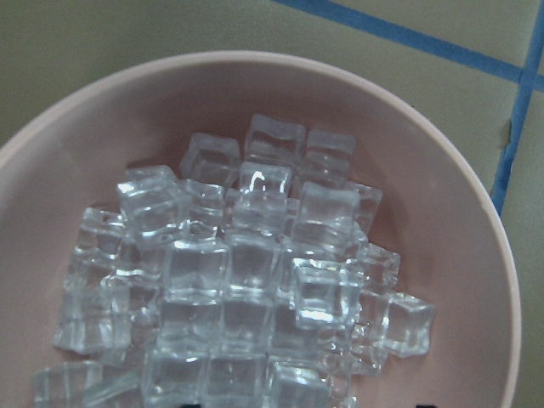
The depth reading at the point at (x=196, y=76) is 129 mm.
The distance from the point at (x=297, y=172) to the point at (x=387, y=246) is 64 mm.
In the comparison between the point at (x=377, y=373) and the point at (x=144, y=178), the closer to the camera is the point at (x=144, y=178).
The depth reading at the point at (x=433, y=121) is 241 mm.
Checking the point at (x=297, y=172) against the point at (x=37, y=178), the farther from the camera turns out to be the point at (x=297, y=172).
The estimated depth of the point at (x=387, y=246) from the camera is 196 mm.
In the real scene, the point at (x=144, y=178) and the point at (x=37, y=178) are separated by 44 mm, point to point.
